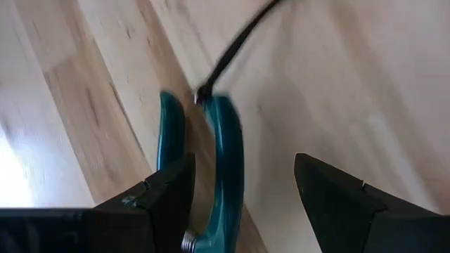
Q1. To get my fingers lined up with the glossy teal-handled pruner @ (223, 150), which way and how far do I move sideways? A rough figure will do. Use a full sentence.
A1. In the left-right direction, the glossy teal-handled pruner @ (223, 150) is displaced from the claw by 0.01 meters left.

